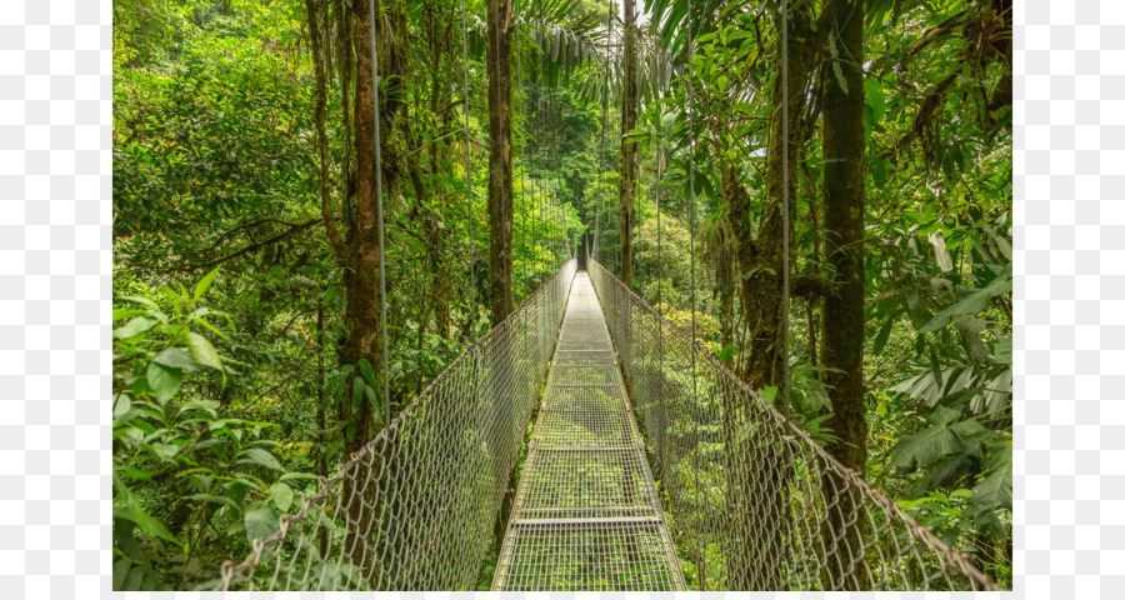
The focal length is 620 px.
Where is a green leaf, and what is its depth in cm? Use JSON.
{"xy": [970, 303], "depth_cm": 265.6}
